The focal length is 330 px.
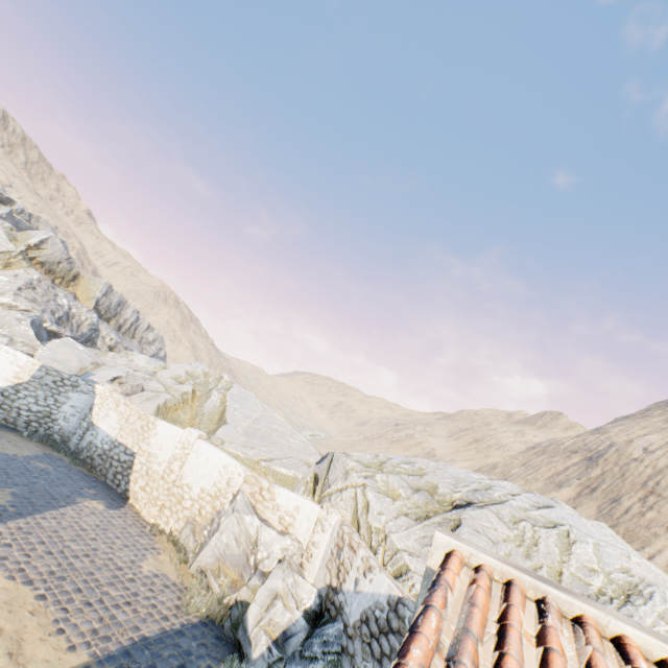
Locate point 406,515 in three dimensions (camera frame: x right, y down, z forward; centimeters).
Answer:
(219, 546, 1006)

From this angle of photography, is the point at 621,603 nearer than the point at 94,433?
Yes

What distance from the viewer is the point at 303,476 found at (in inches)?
507

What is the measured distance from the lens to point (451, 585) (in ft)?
6.65

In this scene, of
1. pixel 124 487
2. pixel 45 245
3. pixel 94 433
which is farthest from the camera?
pixel 45 245

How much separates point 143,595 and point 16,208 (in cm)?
5350

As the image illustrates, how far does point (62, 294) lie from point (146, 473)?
78.0ft

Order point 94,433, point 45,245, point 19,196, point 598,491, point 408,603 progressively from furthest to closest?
point 19,196
point 598,491
point 45,245
point 94,433
point 408,603

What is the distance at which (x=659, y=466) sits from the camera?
37.4 meters

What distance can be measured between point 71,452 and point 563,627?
60.2ft

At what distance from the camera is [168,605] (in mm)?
7832

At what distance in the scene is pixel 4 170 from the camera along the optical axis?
71.9 m

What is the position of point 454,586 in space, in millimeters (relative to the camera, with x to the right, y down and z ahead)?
(739, 1546, 2049)

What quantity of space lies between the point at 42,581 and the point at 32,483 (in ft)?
17.5

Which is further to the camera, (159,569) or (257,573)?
(159,569)

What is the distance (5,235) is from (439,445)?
81.4 metres

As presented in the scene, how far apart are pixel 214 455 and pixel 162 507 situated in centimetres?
257

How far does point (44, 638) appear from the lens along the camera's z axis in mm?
5758

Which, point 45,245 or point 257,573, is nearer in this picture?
point 257,573

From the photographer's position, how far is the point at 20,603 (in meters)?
6.23

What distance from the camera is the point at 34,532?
27.7ft

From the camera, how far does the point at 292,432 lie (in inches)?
706

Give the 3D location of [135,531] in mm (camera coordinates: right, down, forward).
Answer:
(-6260, 6227, 10516)
